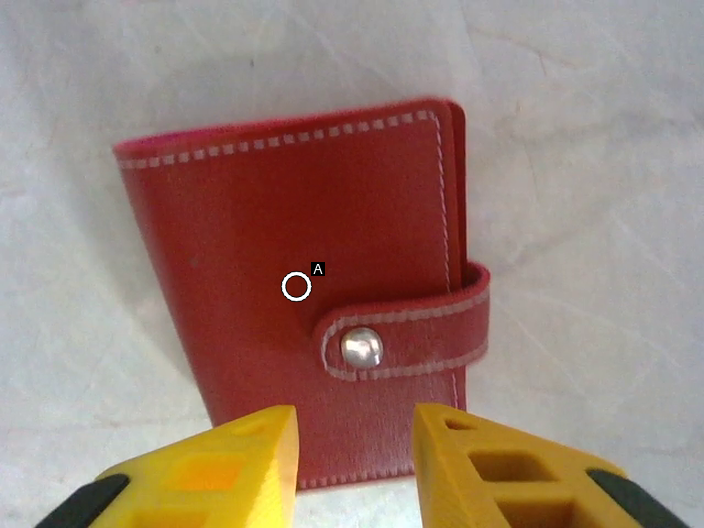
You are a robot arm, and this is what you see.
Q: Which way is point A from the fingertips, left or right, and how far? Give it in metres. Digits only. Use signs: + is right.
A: -0.013
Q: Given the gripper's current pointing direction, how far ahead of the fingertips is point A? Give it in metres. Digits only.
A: 0.019
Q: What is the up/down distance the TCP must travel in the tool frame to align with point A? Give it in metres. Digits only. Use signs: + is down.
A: -0.024
